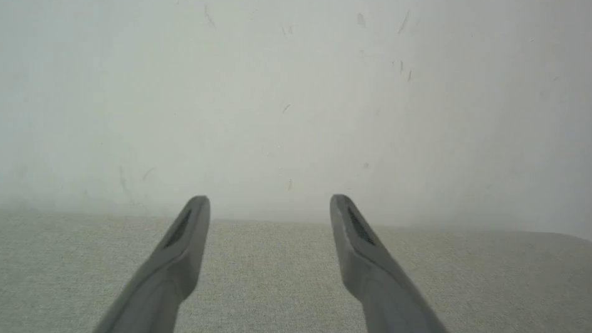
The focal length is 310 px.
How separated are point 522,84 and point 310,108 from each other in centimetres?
36.6

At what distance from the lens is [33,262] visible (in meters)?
0.266

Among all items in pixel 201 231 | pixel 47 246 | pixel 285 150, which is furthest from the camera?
pixel 285 150

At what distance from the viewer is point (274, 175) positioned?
0.506m

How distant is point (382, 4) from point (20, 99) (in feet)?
1.665

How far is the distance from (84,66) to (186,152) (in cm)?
17.4

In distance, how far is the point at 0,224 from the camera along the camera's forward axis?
311 mm

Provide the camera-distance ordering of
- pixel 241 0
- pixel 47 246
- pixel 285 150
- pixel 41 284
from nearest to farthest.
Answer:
pixel 41 284 → pixel 47 246 → pixel 241 0 → pixel 285 150

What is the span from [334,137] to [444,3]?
24.5 centimetres

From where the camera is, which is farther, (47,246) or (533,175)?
(533,175)

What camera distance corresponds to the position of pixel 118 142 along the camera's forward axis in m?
0.435

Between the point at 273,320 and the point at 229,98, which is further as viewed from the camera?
the point at 229,98

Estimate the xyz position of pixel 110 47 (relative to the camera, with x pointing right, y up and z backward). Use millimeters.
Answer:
(-239, 154, -379)

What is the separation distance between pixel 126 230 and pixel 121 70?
0.212m

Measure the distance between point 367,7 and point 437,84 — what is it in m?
0.168

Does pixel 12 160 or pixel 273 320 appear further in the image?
pixel 12 160

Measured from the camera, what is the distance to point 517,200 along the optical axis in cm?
64.1

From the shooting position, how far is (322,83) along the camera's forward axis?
1.483 feet

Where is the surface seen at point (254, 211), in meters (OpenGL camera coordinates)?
(-0.071, -0.076, -0.529)

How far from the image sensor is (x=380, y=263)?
75 mm

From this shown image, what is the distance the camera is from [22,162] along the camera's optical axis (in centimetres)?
42.2

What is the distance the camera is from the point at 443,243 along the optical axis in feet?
1.369

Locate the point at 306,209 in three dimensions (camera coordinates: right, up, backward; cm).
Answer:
(1.8, -7.6, -54.8)
